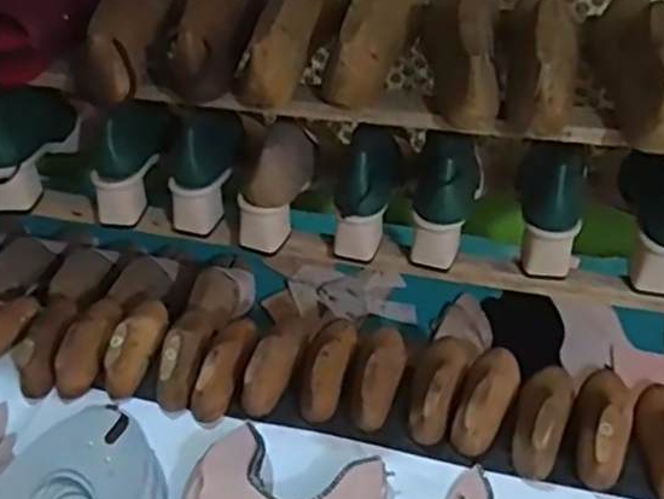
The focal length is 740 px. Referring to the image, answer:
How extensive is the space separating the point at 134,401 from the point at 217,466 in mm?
157

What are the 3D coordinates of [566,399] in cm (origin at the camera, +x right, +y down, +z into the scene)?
(23.9, 15.3, 77.3)

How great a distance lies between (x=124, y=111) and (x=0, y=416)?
14.20 inches

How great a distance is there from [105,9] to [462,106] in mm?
346

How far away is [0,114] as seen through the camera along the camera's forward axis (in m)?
0.809

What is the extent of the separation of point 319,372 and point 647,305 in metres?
0.350

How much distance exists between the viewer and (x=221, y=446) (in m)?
0.729

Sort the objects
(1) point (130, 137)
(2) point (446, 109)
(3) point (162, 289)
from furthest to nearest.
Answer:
(3) point (162, 289) → (1) point (130, 137) → (2) point (446, 109)

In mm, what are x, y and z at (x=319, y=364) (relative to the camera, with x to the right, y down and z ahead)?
(-13, 119, 776)

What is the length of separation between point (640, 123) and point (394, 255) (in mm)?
309

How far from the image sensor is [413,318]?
42.89 inches

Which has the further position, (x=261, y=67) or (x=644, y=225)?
(x=644, y=225)

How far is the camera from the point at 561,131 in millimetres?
652

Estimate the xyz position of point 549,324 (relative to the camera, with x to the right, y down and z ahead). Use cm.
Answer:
(30.0, 10.3, 103.9)

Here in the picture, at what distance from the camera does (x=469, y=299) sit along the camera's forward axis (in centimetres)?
110.6

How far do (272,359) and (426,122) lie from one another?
0.993 ft

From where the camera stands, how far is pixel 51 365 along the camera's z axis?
815 mm

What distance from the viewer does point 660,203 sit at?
758 mm

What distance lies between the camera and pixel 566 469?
2.446 feet

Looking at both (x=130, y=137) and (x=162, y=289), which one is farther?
(x=162, y=289)

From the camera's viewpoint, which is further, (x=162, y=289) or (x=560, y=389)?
(x=162, y=289)

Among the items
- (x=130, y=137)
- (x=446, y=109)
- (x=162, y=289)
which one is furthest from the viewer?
(x=162, y=289)

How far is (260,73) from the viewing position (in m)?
0.658
